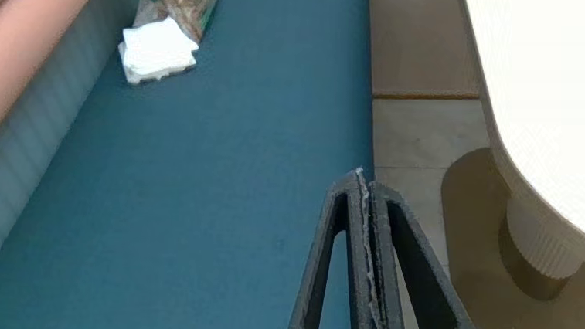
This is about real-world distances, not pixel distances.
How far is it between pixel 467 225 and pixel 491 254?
0.098 metres

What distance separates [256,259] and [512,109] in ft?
1.322

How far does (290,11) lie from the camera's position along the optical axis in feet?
3.872

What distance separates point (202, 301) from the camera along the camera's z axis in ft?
2.100

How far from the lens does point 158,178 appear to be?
81.6cm

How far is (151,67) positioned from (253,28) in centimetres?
25.6

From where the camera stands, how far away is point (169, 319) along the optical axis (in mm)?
625

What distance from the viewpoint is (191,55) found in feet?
3.412

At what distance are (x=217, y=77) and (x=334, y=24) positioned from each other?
295mm

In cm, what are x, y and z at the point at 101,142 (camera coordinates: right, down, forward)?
(-33.0, -3.7, 89.6)

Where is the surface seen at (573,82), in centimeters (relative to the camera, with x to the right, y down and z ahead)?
(23.1, -6.7, 40.8)

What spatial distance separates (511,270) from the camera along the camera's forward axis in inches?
43.95

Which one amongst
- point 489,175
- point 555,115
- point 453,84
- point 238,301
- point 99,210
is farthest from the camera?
point 453,84

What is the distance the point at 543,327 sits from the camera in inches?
40.54

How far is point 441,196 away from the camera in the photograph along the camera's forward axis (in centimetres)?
134.4

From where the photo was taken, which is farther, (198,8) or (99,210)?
(198,8)

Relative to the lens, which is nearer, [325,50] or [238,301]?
[238,301]

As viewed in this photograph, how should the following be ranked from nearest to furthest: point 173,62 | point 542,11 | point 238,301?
point 542,11
point 238,301
point 173,62

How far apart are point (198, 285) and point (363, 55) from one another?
609 mm

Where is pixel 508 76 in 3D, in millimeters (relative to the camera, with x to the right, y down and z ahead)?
(181, -73, 420)

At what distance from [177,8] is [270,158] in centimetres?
44.4

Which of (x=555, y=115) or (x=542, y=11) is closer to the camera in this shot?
(x=555, y=115)

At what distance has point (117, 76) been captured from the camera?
3.431 feet
